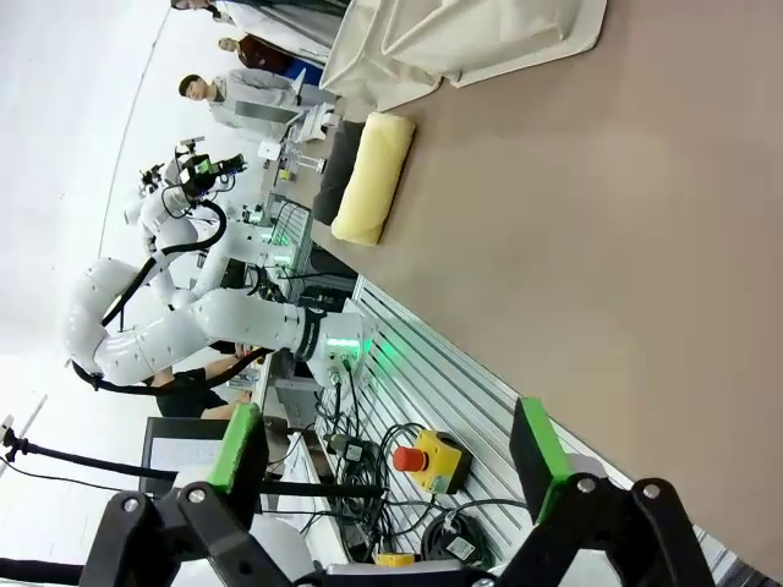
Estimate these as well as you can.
Q1. Is the yellow towel at (x=387, y=135)'s width bigger than 10 centimetres?
A: No
B: Yes
A1. A

Q2. What's the span of the yellow towel at (x=387, y=135) along its longest direction?
A: 42.6 centimetres
B: 20.8 centimetres
C: 10.1 centimetres
A2. B

